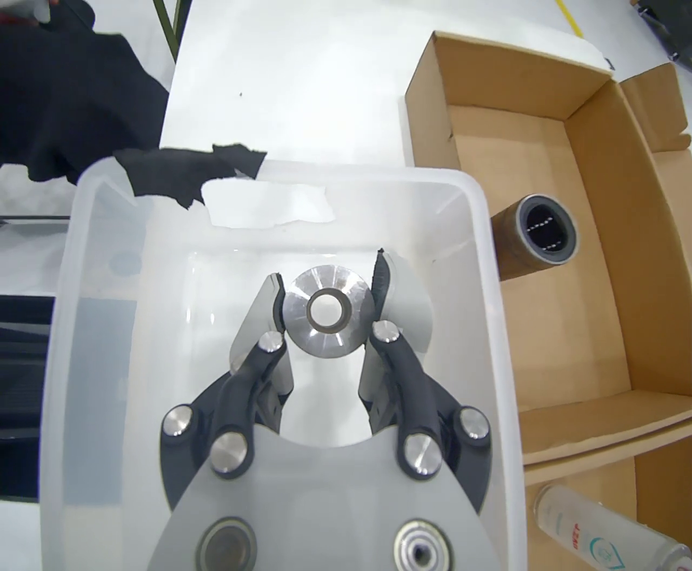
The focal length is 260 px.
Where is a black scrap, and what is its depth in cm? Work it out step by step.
Position in the image: (184, 167)
Opposite edges: (129, 181), (257, 173)
Span in the image = √((257 − 129)² + (181 − 173)²) = 128 px
True span ≈ 6.4 cm
Depth = focal length × true span / span in the image = 260 × 6.4 / 128 = 13.0 cm
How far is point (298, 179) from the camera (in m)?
0.129
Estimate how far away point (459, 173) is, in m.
0.136
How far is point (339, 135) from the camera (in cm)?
24.8
